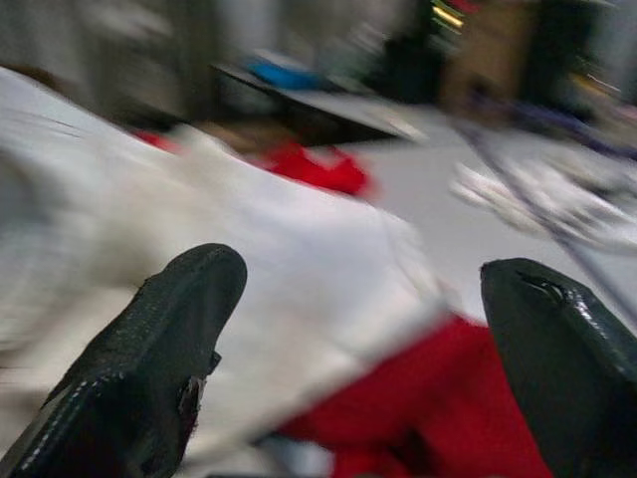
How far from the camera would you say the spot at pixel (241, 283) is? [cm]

10.7 cm from the camera.

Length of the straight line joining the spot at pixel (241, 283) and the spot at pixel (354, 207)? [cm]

Just about 11.2 cm.

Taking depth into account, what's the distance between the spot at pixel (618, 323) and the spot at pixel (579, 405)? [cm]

Around 1.5 cm.

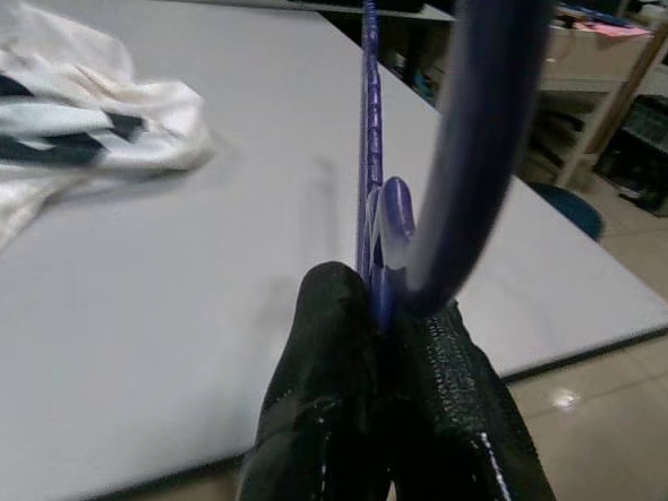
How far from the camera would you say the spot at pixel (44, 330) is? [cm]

22.2 cm from the camera.

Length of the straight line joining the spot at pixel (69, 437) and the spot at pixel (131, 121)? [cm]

Just about 21.7 cm.

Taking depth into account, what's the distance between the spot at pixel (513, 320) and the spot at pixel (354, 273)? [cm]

Around 22.6 cm.

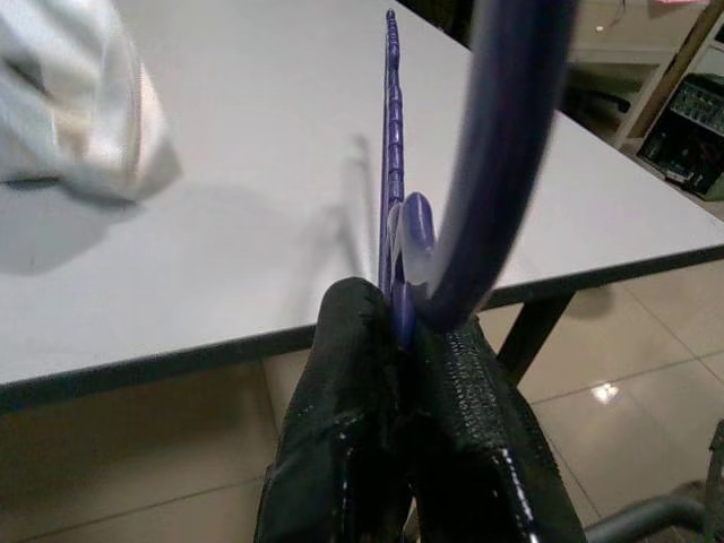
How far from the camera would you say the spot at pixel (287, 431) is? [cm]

6.4 cm from the camera.

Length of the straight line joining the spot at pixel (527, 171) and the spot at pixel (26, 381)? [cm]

Just about 18.4 cm.

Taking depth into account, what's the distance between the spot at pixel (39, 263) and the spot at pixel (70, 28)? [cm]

Around 10.1 cm.

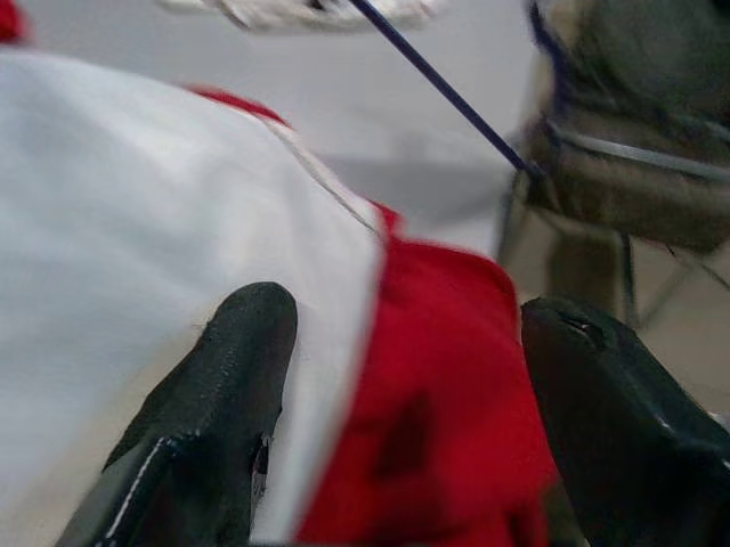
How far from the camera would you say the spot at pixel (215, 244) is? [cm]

11.3 cm from the camera.

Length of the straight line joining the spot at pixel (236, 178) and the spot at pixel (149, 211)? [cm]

Just about 2.9 cm.

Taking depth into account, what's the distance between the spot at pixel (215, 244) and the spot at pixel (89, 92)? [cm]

Around 5.1 cm.

